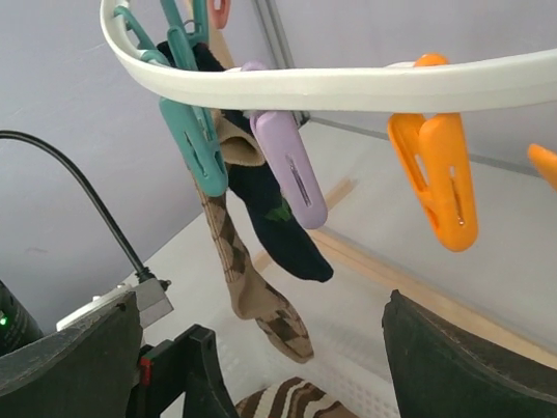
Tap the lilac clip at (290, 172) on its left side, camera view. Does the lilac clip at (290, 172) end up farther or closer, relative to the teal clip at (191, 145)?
farther
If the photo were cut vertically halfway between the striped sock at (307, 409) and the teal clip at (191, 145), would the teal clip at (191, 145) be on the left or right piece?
left
